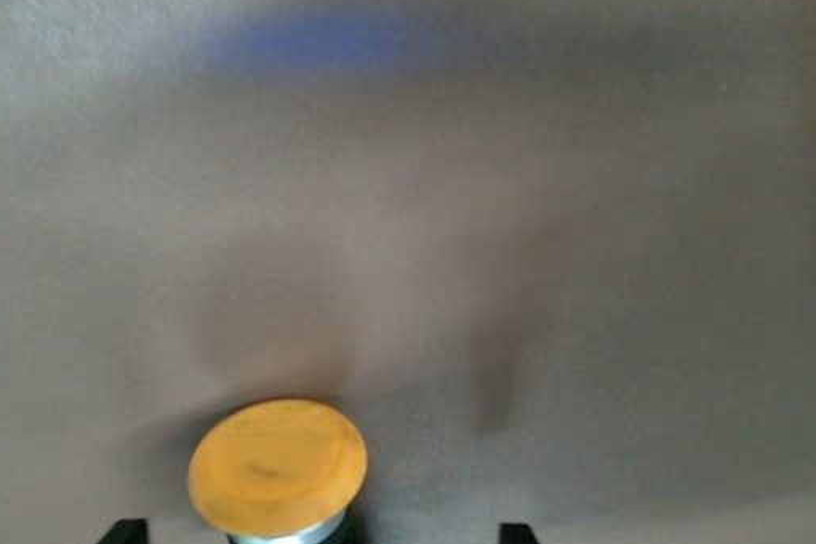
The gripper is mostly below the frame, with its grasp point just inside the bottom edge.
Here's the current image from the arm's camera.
**To point the jaws dead-on at the dark-bodied yellow-capped button near x=279, y=466, how much should they move horizontally and vertically in the gripper's own frame?
[A] 0.010 metres to the left, 0.029 metres down [B] 0.010 metres to the left, 0.029 metres up**
B

